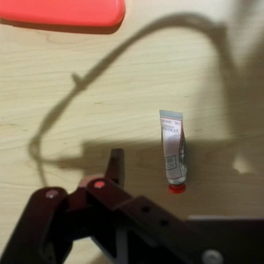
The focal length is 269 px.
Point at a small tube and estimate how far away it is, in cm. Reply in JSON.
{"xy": [173, 150], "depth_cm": 24.5}
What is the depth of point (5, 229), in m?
0.333
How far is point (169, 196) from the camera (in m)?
0.284
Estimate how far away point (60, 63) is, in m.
0.257
